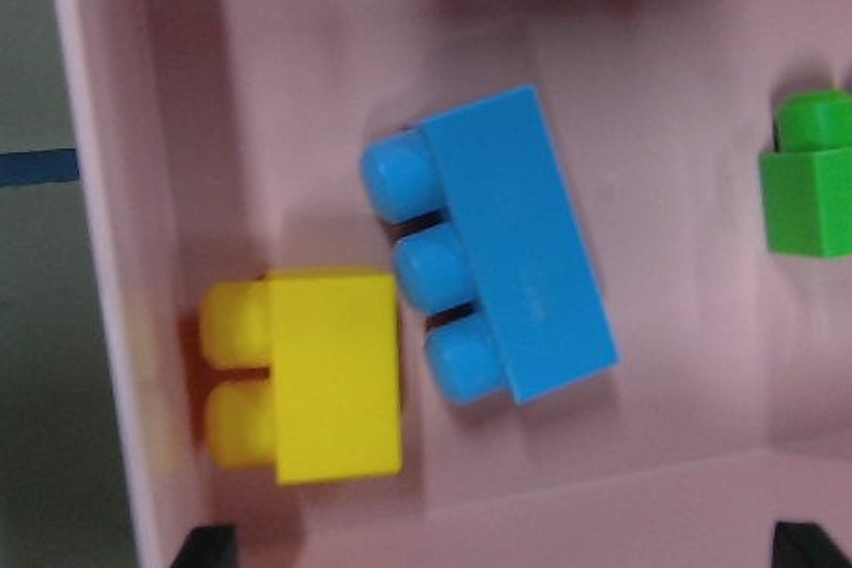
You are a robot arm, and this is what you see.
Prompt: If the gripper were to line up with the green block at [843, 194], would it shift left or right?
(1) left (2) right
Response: (2) right

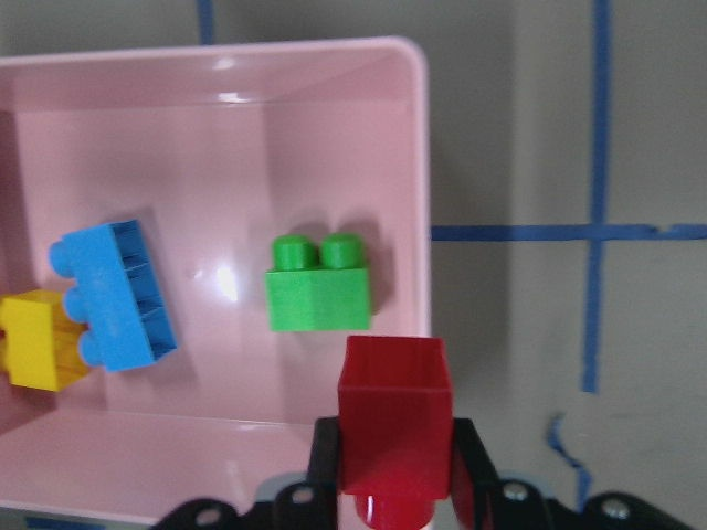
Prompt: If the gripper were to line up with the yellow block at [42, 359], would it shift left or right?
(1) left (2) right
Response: (1) left

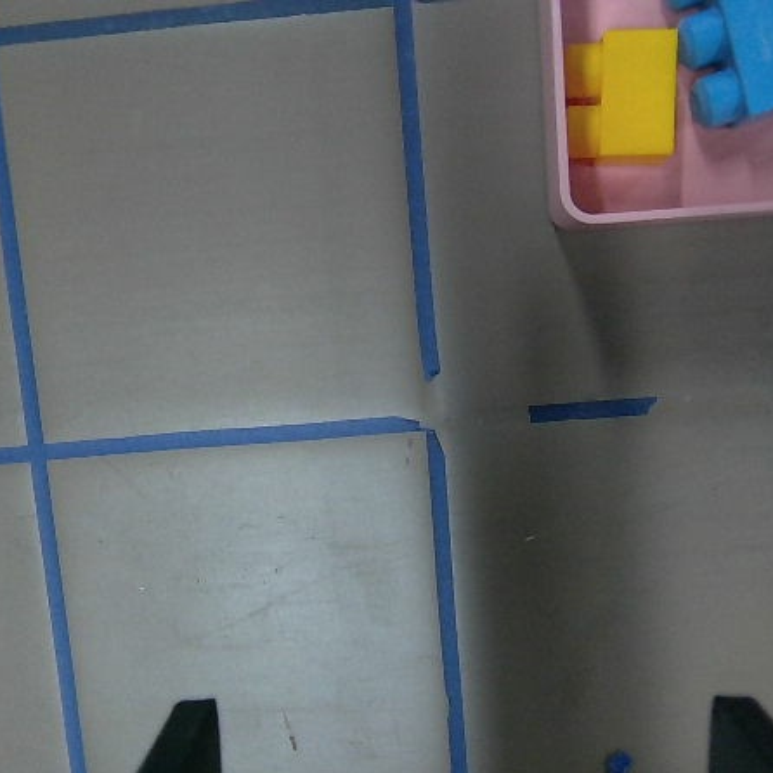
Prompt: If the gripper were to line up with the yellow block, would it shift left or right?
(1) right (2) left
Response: (1) right

